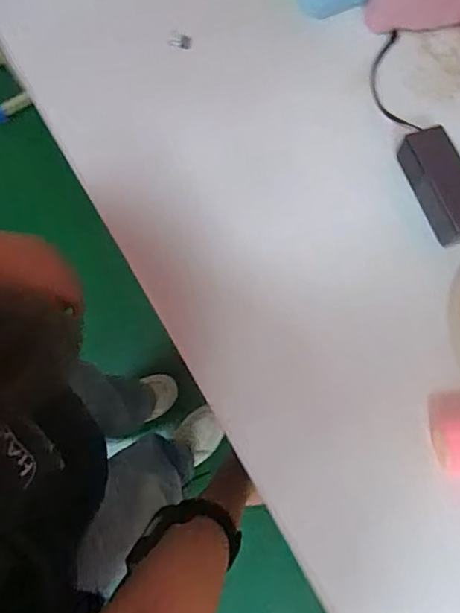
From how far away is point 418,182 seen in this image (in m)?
0.506

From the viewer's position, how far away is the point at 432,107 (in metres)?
0.561

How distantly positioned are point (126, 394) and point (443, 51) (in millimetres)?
1133

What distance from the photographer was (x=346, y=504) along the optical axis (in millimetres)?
538

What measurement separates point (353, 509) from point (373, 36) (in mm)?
584

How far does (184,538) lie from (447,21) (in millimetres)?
700

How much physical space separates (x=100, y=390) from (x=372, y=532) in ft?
2.297

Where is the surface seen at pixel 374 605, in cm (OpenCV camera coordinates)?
(13.5, 25.7, 49.7)

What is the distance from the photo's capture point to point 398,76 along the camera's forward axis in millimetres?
569

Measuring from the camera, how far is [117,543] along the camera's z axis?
2.232 ft

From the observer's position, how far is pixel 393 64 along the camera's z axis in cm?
57.7

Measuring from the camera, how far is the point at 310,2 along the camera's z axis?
587 mm

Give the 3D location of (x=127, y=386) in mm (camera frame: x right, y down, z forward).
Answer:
(-265, 187, 1379)

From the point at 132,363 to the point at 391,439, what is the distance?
0.926 meters

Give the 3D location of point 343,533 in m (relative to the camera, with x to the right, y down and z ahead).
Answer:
(0.116, 0.211, 0.525)

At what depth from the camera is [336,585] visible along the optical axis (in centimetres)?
50.1

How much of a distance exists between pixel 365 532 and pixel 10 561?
320 mm

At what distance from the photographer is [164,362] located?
4.757 ft
